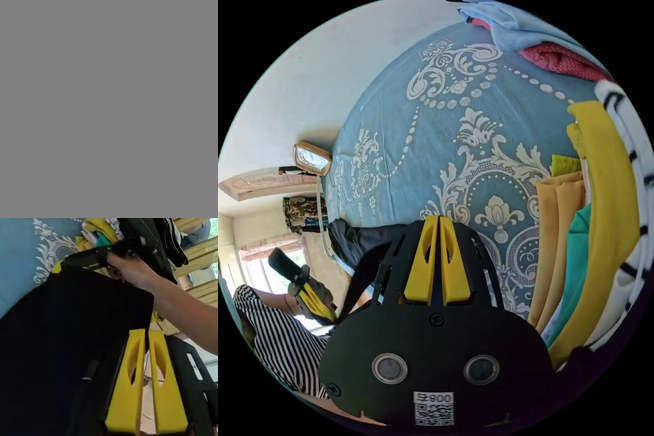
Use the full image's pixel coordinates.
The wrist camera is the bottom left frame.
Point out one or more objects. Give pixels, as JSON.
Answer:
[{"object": "black pants", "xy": [31, 377]}]

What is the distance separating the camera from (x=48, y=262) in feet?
1.317

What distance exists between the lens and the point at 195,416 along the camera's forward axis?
56mm

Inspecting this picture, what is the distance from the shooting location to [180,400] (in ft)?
0.213

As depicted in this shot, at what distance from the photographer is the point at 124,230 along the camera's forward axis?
410 mm

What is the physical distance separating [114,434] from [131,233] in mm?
470

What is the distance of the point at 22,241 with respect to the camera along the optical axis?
352 mm

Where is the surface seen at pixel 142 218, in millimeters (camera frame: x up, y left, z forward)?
(387, -98, 478)

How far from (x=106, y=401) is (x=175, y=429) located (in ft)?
0.116

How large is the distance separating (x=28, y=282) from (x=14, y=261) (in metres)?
0.063

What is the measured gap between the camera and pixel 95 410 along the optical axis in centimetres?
6.8

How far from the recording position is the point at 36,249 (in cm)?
38.0

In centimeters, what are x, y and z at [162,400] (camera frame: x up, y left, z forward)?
(-3.6, -2.4, 6.7)

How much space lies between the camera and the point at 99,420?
0.064 meters
